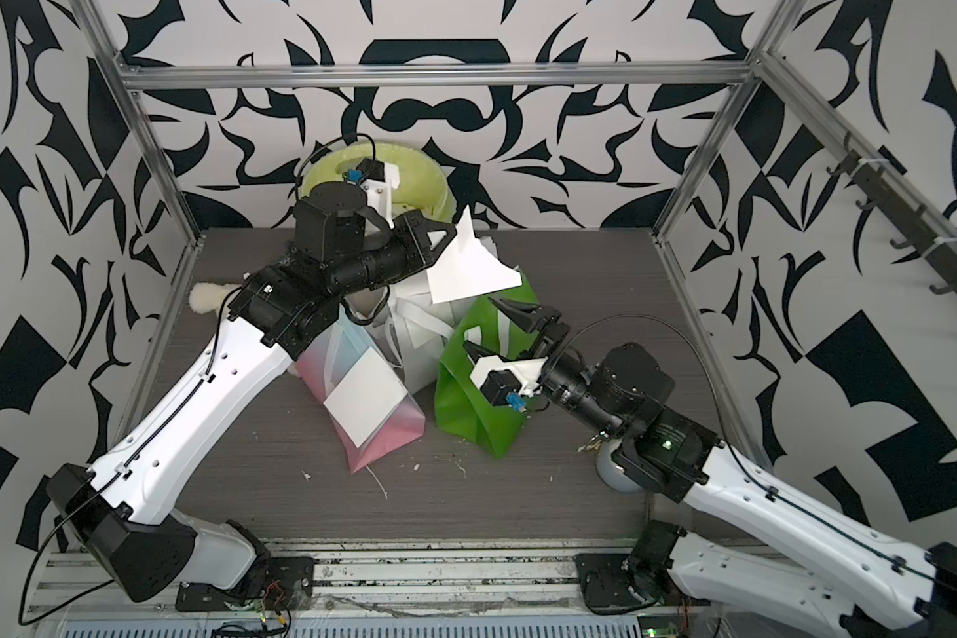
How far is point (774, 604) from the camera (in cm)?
53.3
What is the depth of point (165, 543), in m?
0.417
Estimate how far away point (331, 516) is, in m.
0.819
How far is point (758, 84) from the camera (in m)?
0.962
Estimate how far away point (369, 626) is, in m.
0.719
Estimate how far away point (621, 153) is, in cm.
112.1
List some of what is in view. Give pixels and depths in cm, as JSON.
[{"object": "white receipt on pink bag", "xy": [365, 397], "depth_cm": 78.3}, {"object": "aluminium frame", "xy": [544, 568], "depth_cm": 76.7}]
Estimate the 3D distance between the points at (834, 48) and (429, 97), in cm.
68.1
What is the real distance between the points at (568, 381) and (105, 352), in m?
0.853
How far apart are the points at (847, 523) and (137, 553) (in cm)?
61.5
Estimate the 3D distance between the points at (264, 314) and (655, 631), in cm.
73.4
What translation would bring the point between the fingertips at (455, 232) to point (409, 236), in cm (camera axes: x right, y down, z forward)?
-6.1, 1.3, -8.6
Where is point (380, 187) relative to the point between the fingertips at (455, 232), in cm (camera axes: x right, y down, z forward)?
-9.4, -4.9, -5.0
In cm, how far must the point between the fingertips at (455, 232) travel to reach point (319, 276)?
22.2
